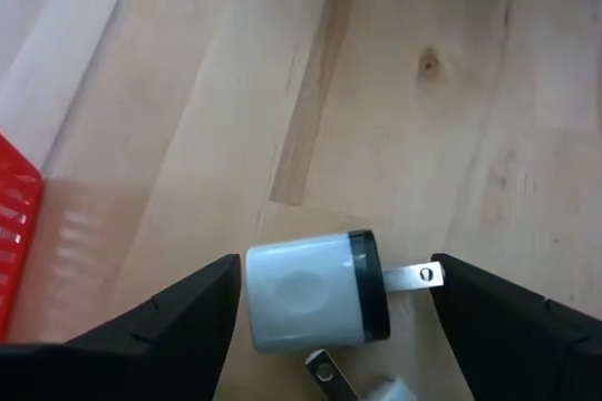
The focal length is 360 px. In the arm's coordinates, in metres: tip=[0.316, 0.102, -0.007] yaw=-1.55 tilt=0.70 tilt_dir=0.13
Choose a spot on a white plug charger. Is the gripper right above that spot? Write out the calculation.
White plug charger: at (308, 292)
Going straight down, the gripper lands at: (338, 266)
Gap right in the picture: about -0.007 m
Gap up in the picture: about -0.010 m
Picture right, in the arm's axes = (cos(yaw), sin(yaw)) = (cos(-1.55), sin(-1.55)) = (0.021, -1.000)
Picture up, in the arm's axes = (-sin(yaw), cos(yaw)) = (1.000, 0.021)
Move = gap right * picture right + gap up * picture up = -0.007 * (0.021, -1.000) + (-0.010) * (1.000, 0.021) = (-0.010, 0.007) m
Target = tip + move = (0.316, 0.102) + (-0.010, 0.007) = (0.306, 0.109) m
Distance to move = sqrt((-0.010)^2 + 0.007^2) = 0.012 m
Lined up (within 0.02 m)? 0.012 < 0.02, so yes
